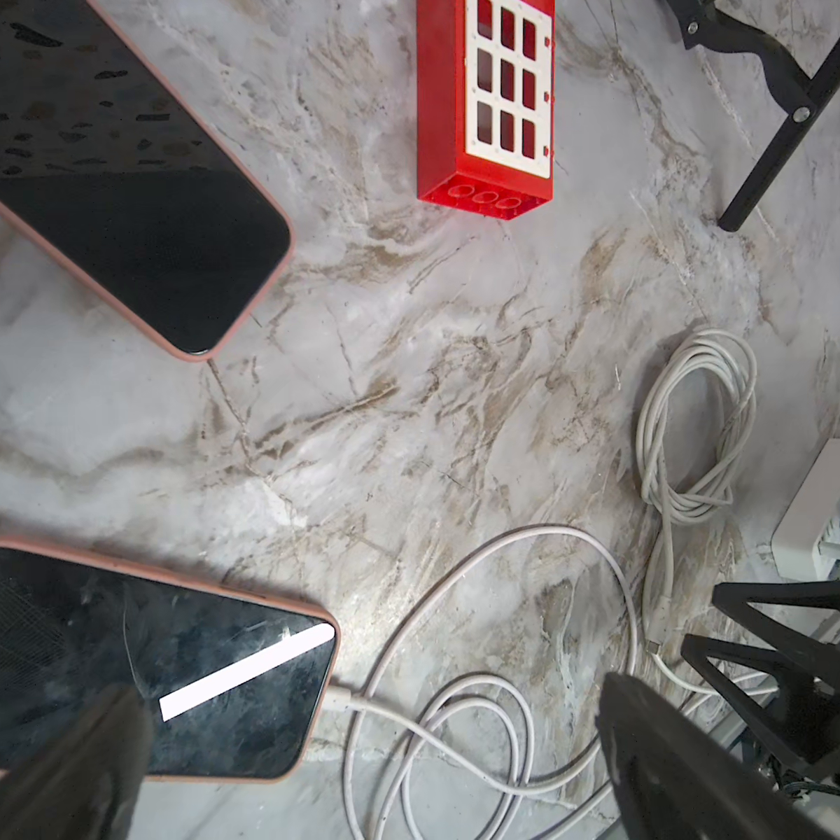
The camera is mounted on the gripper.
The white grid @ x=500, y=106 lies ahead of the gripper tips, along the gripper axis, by 8.1 inches.
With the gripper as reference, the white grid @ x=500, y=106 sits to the right.
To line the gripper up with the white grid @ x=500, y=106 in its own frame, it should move 2.4 inches right and 4.7 inches up.
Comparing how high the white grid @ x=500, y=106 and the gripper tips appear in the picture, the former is higher.
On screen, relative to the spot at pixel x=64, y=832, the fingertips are higher.
